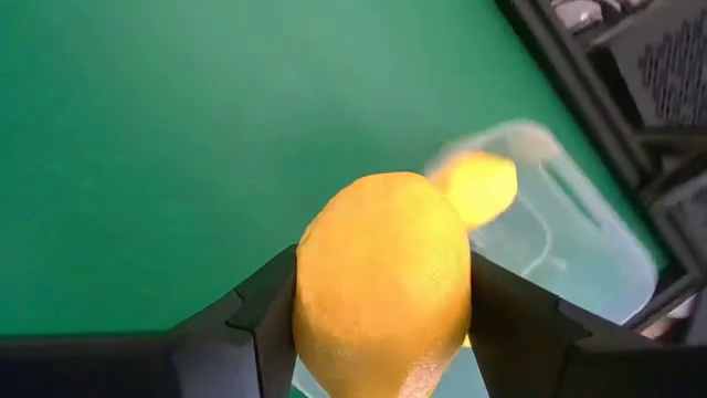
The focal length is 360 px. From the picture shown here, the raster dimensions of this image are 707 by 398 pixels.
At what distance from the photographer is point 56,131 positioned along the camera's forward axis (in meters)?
0.248

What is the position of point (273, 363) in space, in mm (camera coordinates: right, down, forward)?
(-16, 31, 68)

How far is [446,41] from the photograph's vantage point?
0.816ft

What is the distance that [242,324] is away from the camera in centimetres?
6.1

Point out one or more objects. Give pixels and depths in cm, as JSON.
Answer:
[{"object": "yellow lemon", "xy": [381, 281], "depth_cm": 7.8}, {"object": "green tub", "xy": [563, 237], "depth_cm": 27.8}]

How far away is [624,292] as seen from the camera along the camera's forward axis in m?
0.212

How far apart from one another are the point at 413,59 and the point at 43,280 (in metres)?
0.320

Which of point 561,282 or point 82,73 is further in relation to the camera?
point 561,282

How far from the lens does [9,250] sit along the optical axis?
26.3 cm

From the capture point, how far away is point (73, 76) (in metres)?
0.241

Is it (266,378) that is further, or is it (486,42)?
(486,42)

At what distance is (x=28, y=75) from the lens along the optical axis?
23.9 centimetres

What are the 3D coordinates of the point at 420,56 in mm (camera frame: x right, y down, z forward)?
(45, -100, 250)

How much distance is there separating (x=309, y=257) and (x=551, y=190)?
0.809 feet

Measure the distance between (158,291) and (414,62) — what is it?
0.257 meters

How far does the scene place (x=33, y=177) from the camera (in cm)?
25.3

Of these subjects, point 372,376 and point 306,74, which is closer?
point 372,376
